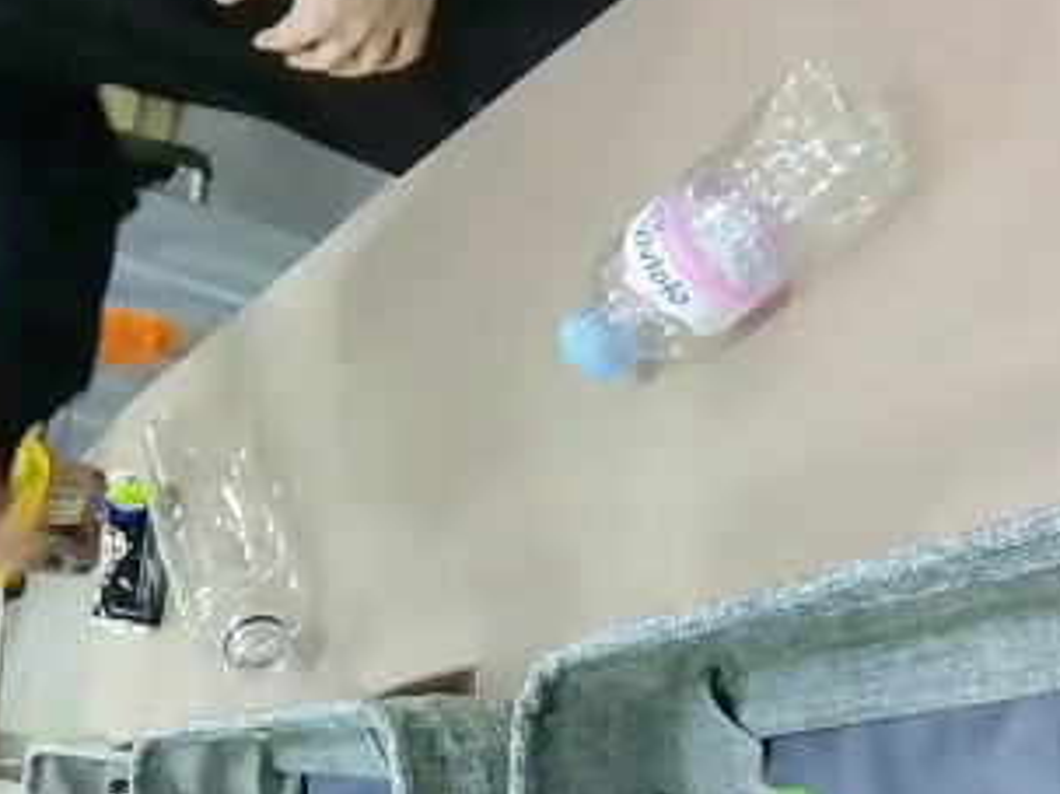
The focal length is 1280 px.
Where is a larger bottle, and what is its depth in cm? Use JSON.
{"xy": [813, 169], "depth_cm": 41.8}
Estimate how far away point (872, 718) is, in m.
0.393
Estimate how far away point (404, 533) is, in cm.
70.6
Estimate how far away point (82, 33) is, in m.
0.743
